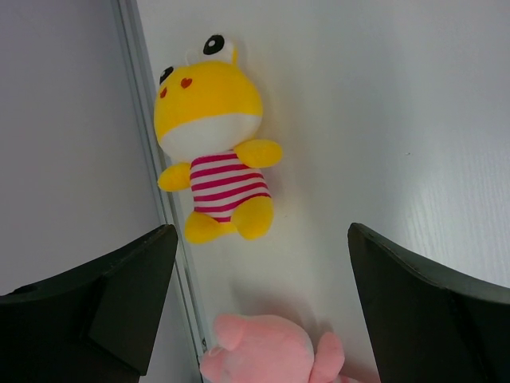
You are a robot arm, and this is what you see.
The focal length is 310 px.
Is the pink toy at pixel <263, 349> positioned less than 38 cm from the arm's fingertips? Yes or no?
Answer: Yes.
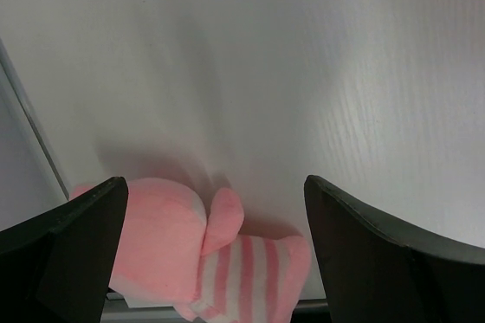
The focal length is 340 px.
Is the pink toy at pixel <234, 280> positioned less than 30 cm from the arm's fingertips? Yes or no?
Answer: Yes.
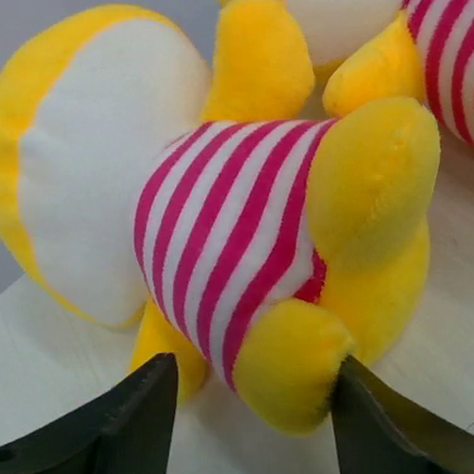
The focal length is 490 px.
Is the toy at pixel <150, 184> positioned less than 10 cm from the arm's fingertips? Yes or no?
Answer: Yes.
